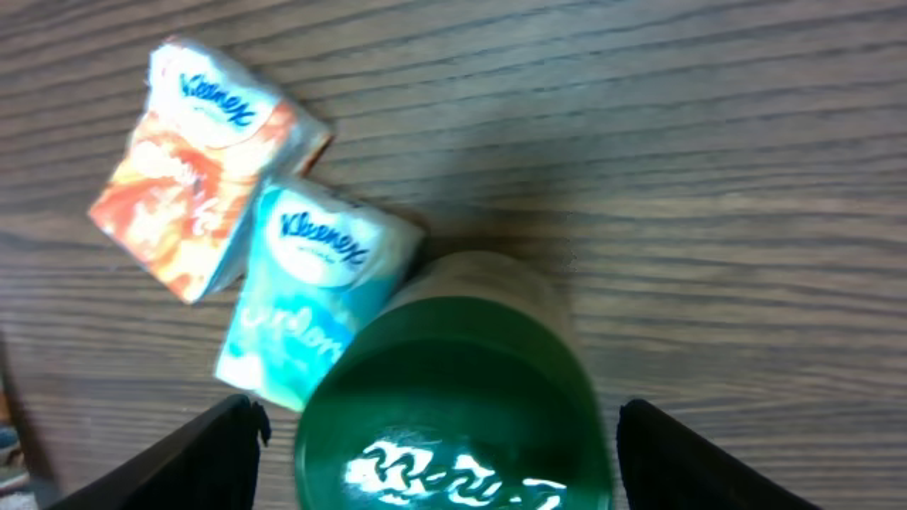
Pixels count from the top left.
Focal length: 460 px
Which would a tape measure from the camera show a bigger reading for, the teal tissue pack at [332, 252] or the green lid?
the teal tissue pack

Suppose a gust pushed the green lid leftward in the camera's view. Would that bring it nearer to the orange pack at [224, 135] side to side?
yes

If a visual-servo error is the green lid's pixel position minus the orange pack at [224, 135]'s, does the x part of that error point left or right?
right

